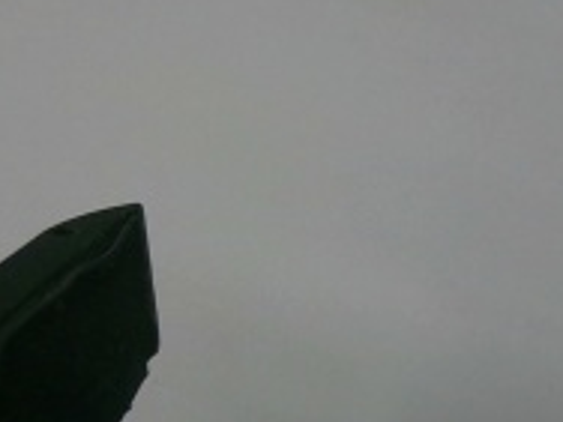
Q: For this image, determine the depth of the point at [384, 13]. (Unit: cm) Tell me briefly.
A: Depth: 30.0 centimetres.
Q: Estimate the camera's range to the point at [190, 213]. (Unit: cm) Tell me briefly.
A: I'd say 23.7 centimetres.
Q: Find the depth of the point at [318, 139]. (Unit: cm) Tell me briefly.
A: Approximately 25.1 centimetres.
Q: Distance from the point at [384, 13] to the point at [480, 237]? (Unit: cm) Tell me briefly.
A: That's roughly 13.6 centimetres.
Q: the depth at the point at [480, 237]? (Unit: cm) Tell me briefly.
A: About 21.2 centimetres.
Q: I'd like the distance from the camera to the point at [402, 315]. (Unit: cm) Tell me briefly.
A: Depth: 19.9 centimetres.
